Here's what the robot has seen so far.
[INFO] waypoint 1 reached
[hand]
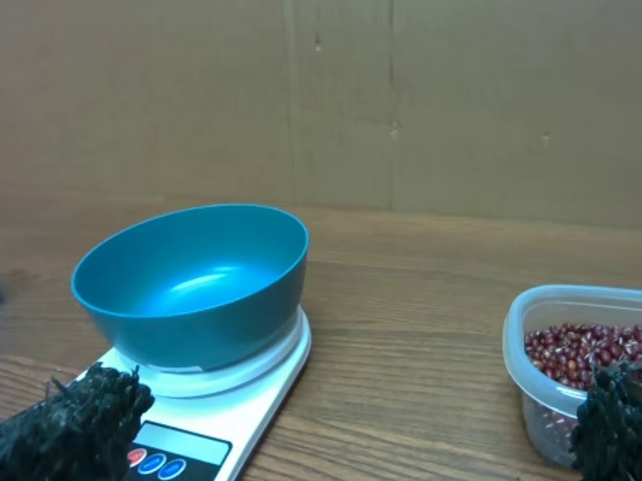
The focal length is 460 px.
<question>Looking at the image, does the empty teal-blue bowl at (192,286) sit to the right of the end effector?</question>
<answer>No.</answer>
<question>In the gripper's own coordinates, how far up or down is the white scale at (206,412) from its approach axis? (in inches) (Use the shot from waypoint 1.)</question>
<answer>Down 6.6 in.</answer>
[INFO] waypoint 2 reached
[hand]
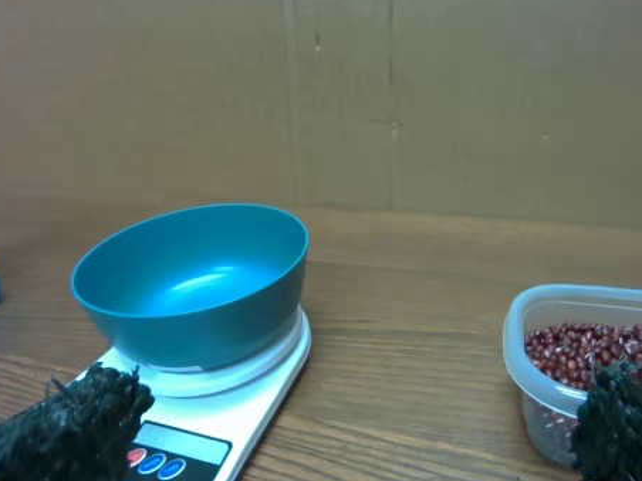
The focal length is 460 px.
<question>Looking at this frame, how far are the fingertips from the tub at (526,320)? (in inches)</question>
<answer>9.7 in.</answer>
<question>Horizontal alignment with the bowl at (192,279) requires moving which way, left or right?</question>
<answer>Left.</answer>
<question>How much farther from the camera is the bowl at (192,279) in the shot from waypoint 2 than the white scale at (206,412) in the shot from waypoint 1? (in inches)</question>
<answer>4.2 in.</answer>
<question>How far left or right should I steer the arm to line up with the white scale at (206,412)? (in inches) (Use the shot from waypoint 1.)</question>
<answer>Left 4.2 in.</answer>
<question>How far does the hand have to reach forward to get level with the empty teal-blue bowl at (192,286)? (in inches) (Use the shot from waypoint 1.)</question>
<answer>10.8 in.</answer>
